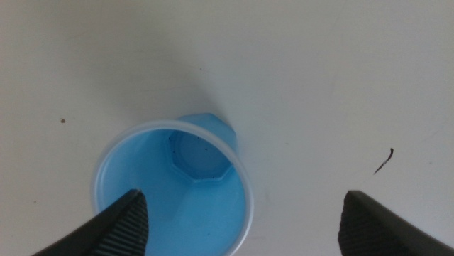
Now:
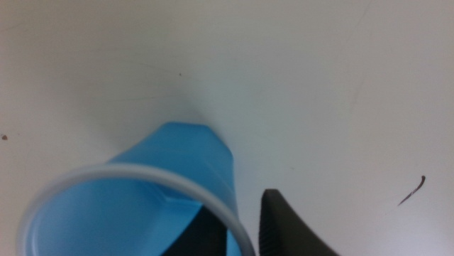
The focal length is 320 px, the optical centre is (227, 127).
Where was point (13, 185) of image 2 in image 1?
[66, 161]
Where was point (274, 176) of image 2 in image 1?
[273, 150]
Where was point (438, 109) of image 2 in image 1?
[399, 93]
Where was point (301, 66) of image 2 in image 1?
[291, 62]
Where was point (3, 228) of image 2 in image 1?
[53, 198]
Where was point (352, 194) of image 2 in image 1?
[335, 164]
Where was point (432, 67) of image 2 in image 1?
[391, 61]
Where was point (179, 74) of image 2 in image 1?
[200, 69]
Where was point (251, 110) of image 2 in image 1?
[254, 97]
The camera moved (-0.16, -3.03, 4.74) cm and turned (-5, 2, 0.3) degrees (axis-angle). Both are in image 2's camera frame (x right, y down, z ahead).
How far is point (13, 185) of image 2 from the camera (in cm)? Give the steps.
In image 1: (66, 161)
Lens distortion: small
With the camera's turn undone = (66, 161) rotated by (5, -2, -0.3) degrees = (53, 134)
Parallax in y = 134 - 185 = -51 px
Pixels from centre = 134 - 127 = 7 px
Depth = (focal length * move down - pixels from centre * move ahead) / parallax = (320 * (-3.03) - 7 * 4.74) / (-51) = (-969.6 - 33.18) / (-51) = -1002.78 / (-51) = 19.7 cm
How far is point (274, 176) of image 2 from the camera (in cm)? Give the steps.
In image 1: (273, 150)
Lens distortion: small
With the camera's turn undone = (273, 150) rotated by (5, -2, -0.3) degrees = (262, 122)
Parallax in y = 122 - 176 = -54 px
Pixels from centre = 122 - 127 = -5 px
Depth = (focal length * move down - pixels from centre * move ahead) / parallax = (320 * (-3.03) - (-5) * 4.74) / (-54) = (-969.6 - (-23.7)) / (-54) = -945.9 / (-54) = 17.5 cm
